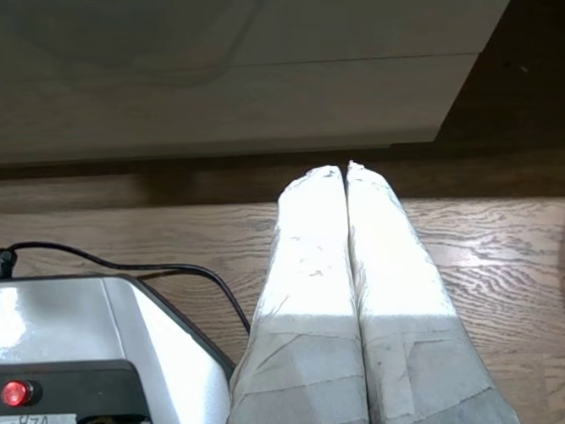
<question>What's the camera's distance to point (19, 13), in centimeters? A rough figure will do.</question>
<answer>Maybe 51 centimeters.</answer>
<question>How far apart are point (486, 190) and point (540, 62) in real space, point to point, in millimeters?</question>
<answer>Around 242 millimeters.</answer>
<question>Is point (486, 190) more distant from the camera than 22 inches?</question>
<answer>Yes</answer>
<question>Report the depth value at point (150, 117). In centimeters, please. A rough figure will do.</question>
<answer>Point (150, 117) sits about 74 centimeters away.</answer>
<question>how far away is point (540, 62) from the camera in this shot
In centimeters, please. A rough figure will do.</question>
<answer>89 centimeters.</answer>
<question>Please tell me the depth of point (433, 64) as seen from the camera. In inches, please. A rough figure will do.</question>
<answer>The camera is 24 inches from point (433, 64).</answer>
